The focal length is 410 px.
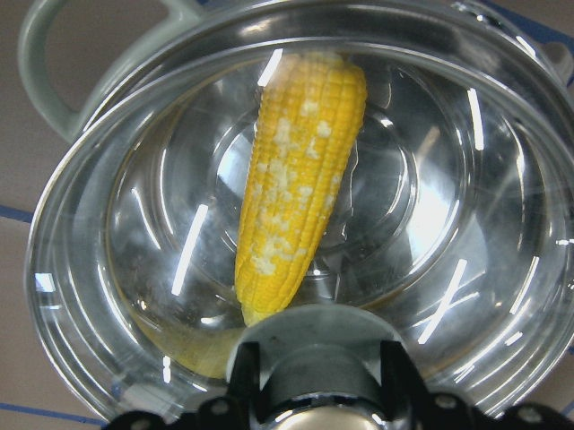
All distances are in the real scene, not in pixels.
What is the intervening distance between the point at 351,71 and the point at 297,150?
4.3cm

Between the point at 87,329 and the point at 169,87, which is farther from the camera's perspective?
the point at 87,329

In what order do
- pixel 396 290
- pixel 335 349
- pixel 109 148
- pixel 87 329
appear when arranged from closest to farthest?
pixel 335 349 → pixel 109 148 → pixel 87 329 → pixel 396 290

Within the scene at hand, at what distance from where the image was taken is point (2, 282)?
1.109ft

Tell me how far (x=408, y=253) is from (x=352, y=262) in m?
0.040

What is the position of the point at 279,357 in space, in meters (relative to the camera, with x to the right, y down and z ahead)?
(-0.005, 0.052, 0.147)

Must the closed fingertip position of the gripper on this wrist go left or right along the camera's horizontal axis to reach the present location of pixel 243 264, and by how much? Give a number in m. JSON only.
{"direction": "left", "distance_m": 0.039}

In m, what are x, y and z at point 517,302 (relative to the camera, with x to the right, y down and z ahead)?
(0.118, 0.047, 0.217)

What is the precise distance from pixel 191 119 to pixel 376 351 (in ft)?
0.538

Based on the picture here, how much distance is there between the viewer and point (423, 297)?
270 millimetres

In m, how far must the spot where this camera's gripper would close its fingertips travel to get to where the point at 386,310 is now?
0.134

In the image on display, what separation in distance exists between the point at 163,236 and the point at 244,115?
0.092m

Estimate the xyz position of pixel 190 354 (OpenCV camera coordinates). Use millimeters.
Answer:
(-62, 86, 251)

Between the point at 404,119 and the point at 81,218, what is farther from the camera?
the point at 404,119

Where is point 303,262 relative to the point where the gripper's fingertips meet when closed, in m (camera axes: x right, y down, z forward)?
(-0.004, -0.031, 0.076)

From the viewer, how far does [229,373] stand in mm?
163

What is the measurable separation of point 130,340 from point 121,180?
92mm

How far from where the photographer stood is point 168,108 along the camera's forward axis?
0.163 meters

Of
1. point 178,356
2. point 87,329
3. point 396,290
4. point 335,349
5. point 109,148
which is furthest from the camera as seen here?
point 396,290

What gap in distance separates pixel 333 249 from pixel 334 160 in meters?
0.109

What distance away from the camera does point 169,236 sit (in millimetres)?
267

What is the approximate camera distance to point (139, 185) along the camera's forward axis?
0.236m

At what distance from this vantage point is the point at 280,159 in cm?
20.0

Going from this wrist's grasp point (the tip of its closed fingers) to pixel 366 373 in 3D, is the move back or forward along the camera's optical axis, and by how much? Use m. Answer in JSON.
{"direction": "back", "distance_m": 0.019}

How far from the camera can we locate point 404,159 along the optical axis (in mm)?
261

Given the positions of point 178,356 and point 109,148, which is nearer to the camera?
point 109,148

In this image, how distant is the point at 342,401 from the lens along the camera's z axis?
0.128 metres
